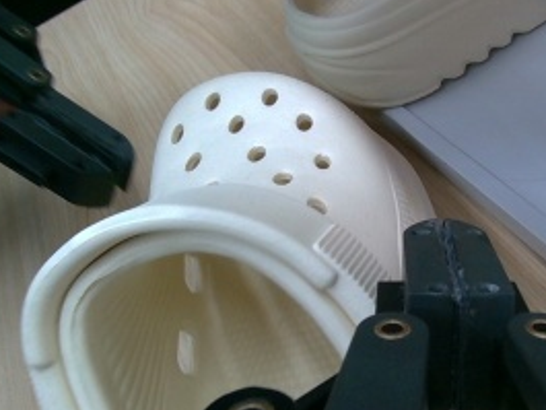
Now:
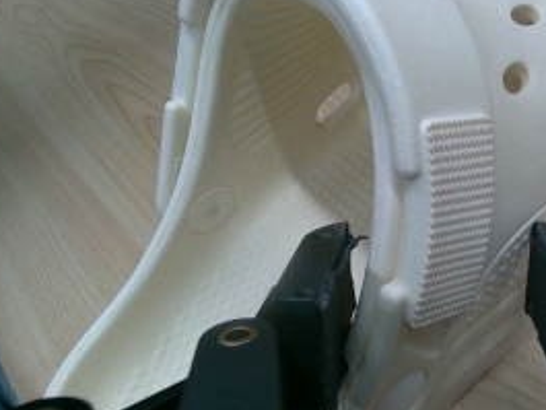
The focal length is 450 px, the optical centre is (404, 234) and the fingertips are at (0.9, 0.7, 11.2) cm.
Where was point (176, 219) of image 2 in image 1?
[4, 379]
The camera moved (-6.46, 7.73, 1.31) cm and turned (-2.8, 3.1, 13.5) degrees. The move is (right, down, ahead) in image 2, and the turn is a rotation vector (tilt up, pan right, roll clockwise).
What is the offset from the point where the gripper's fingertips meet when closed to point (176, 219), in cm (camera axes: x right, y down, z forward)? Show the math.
Same point in image 1: (4, 379)
Lens distortion: small
Without the rotation = (4, 379) rotated by (2.8, -3.1, -13.5) degrees = (12, 456)
Parallax in y = 456 - 219 = 237 px
Pixels from centre = 456 - 234 = 222 px
Depth = (focal length * move down - pixels from centre * move ahead) / parallax = (450 * 7.73 - 222 * 1.31) / 237 = (3478.5 - 290.82) / 237 = 3187.68 / 237 = 13.5 cm
Right of the camera = (x - centre x) * depth / focal length = (176 - 404) * 13.5 / 450 = -6.8 cm
Down from the camera = (y - centre y) * depth / focal length = (219 - 234) * 13.5 / 450 = -0.5 cm
Offset = (right, down, depth) - fingertips = (-6.8, -0.5, 13.5) - (0.9, 0.7, 11.2) = (-7.7, -1.2, 2.3) cm
If I closed now, would that point be between the fingertips? no
